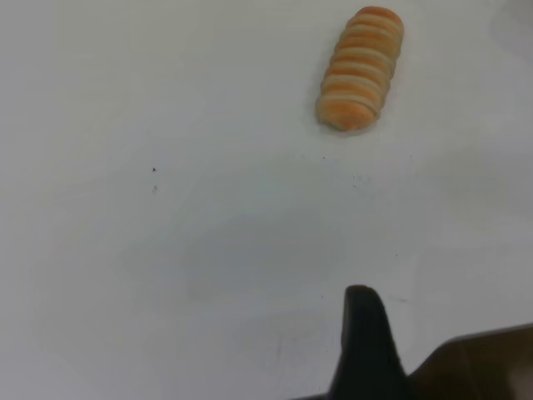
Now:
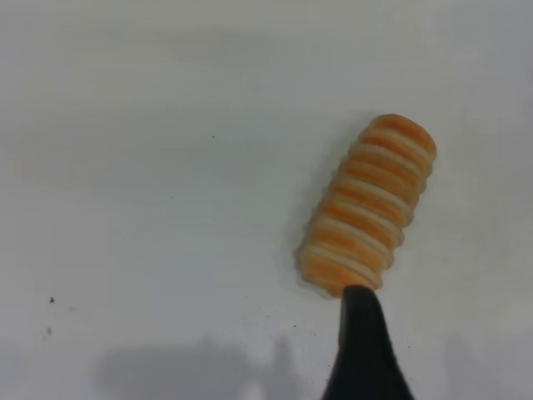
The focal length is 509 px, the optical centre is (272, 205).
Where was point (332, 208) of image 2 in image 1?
[334, 69]
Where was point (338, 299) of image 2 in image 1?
[350, 133]
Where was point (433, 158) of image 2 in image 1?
[402, 29]
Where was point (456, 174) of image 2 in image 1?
[423, 49]
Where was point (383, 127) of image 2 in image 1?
[361, 13]
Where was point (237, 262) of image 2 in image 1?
[278, 126]
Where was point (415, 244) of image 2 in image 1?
[400, 96]
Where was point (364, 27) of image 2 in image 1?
out of view
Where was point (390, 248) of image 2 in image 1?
[380, 86]
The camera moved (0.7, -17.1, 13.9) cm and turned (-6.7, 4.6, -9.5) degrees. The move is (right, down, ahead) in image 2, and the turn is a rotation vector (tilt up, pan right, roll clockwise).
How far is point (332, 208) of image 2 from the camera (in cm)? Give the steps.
In image 1: (334, 69)
Lens distortion: small
Corrected for the turn = (334, 69) rotated by (6.7, -4.6, 9.5) degrees = (322, 14)
Disparity in y = 14 - 208 = -194 px
Pixels from centre = 14 - 205 = -191 px
Depth = (focal length × move down - pixels from centre × move ahead) / disparity = (509 × (-17.1) - (-191) × 13.9) / (-194) = (-8703.9 - (-2654.9)) / (-194) = -6049 / (-194) = 31.2 cm
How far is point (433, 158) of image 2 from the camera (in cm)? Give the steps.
In image 1: (402, 29)
Lens distortion: small
Corrected for the turn = (402, 29) rotated by (6.7, -4.6, 9.5) degrees = (397, -15)
Disparity in y = -15 - 158 = -173 px
Pixels from centre = -15 - 205 = -220 px
Depth = (focal length × move down - pixels from centre × move ahead) / disparity = (509 × (-17.1) - (-220) × 13.9) / (-173) = (-8703.9 - (-3058)) / (-173) = -5645.9 / (-173) = 32.6 cm
